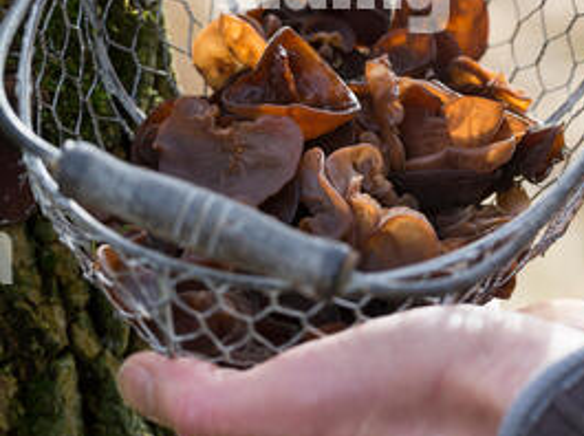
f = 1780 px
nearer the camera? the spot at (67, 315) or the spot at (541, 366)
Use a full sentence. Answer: From the camera's viewpoint, the closer of the spot at (67, 315) and the spot at (541, 366) is the spot at (541, 366).
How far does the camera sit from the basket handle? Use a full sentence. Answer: The camera is separated from the basket handle by 49 centimetres.
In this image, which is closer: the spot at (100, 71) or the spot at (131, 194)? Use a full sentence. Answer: In this photo, of the spot at (100, 71) and the spot at (131, 194), the one closer to the camera is the spot at (131, 194).
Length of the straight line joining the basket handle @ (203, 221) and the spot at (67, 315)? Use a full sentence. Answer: As the crow flies, the basket handle @ (203, 221) to the spot at (67, 315) is 24 centimetres.
